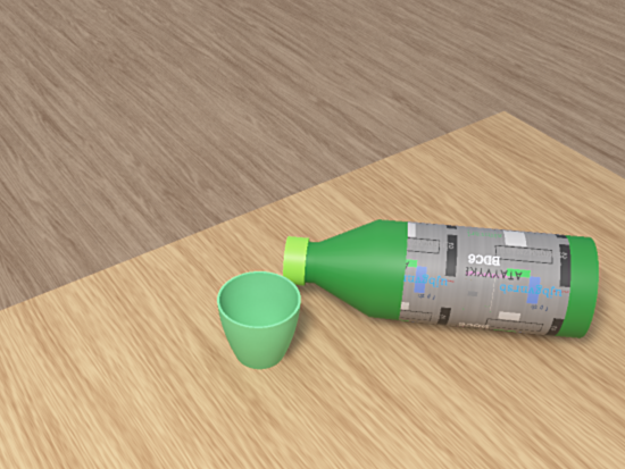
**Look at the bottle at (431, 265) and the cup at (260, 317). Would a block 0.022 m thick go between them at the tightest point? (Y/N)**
N

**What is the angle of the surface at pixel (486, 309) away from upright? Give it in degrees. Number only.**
4

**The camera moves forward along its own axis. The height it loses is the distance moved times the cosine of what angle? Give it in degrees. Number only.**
52

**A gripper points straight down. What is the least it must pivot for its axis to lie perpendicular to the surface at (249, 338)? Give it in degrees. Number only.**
83

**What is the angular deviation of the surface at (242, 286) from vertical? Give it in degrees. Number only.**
6

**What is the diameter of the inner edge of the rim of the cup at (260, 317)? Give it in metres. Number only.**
0.045

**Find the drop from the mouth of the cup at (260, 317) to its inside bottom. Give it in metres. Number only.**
0.038

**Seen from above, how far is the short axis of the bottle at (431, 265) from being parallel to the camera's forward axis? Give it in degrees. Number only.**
6

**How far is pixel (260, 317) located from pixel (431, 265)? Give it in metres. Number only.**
0.107

